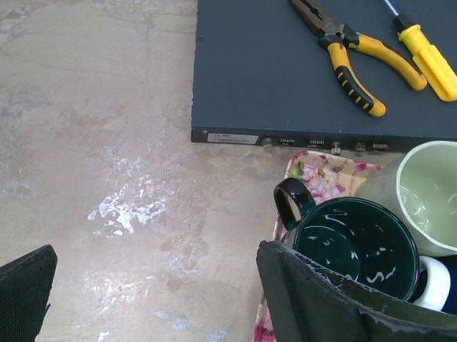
The Euclidean distance from the gripper fingertips to the screwdriver seen at x=433, y=66 is 329mm.
The camera is separated from the floral tray seen at x=333, y=174 by 347mm.
Measured against the claw, the yellow-handled pliers seen at x=338, y=37 lie right.
The forward offset of the pale green mug seen at x=429, y=186 from the gripper's fingertips along the gripper's pointing direction is 125mm.
The forward distance from the fingertips along the tool axis to the yellow-handled pliers seen at x=338, y=37 is 253mm.
The side-to-side move that centers the gripper on the floral tray seen at x=333, y=174 is 166mm to the right.
